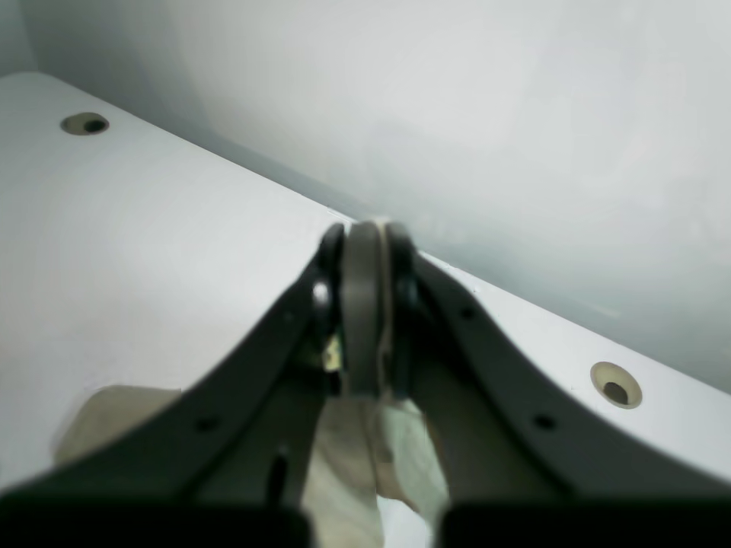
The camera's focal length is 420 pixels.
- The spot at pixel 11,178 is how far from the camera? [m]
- It's about 0.585 metres away.
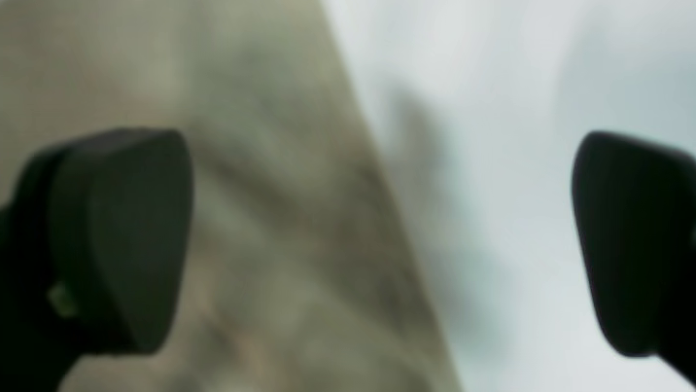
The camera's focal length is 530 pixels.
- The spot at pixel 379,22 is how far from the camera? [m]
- It's about 0.166 metres away.
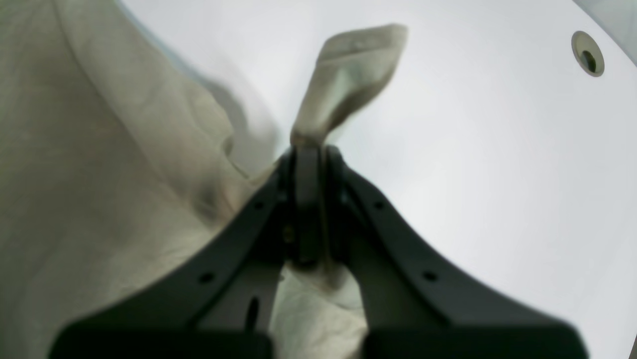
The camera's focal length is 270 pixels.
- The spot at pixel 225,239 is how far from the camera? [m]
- It's about 0.071 metres away.
